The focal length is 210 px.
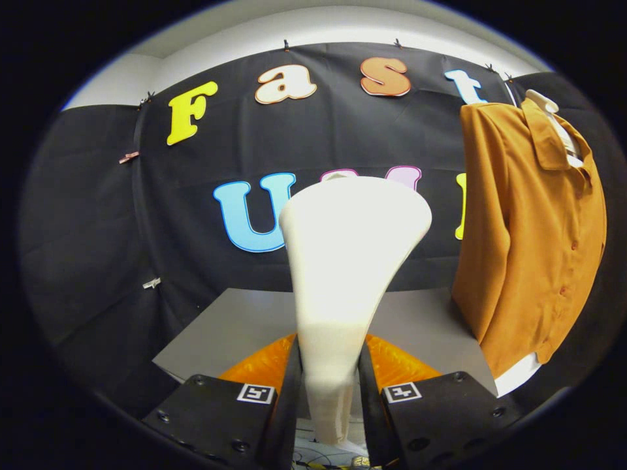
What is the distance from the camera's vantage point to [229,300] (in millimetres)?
481

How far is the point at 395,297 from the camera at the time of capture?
1.356 feet

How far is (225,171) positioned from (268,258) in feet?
1.441

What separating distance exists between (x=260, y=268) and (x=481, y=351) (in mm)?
828

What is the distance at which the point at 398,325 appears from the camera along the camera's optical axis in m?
0.338

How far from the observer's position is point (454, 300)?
1.135 ft

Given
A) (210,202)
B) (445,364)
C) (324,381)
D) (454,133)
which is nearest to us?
(324,381)

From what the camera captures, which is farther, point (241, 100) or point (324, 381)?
point (241, 100)

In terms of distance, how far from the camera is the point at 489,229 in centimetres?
21.1

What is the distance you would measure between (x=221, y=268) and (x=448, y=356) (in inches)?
36.15

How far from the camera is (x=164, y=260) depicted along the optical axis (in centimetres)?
92.3

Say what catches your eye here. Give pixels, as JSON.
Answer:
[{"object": "white hanger", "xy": [548, 111]}, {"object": "white garment steamer", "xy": [346, 260]}, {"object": "orange-brown button shirt", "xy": [528, 235]}]

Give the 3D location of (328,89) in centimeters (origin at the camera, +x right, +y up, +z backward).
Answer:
(4.0, 64.0, -63.0)

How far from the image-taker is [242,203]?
80.2 centimetres

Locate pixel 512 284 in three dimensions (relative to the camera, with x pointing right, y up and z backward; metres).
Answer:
(0.281, -0.079, -0.196)

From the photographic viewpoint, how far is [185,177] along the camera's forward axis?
782 mm

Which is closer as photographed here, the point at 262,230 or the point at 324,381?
the point at 324,381

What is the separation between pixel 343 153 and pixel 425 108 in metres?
0.403
